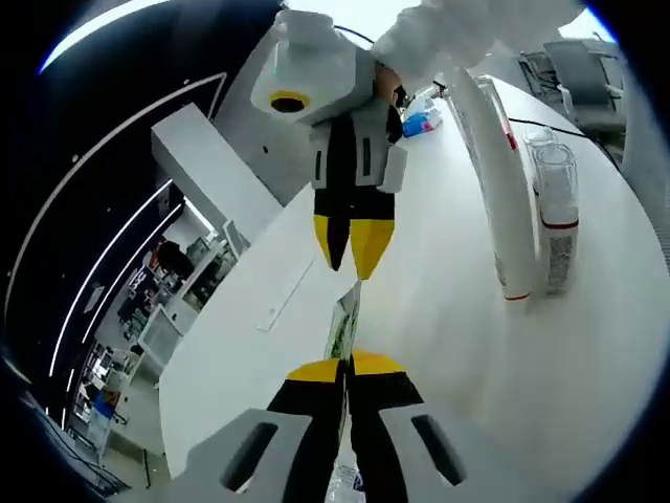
pixel of the white table	(462, 357)
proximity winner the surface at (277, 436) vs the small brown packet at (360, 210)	no small brown packet in view
long white tube (x, y)	(490, 178)
the surface at (440, 144) depth value	19.4 inches
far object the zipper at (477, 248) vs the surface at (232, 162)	not in this picture
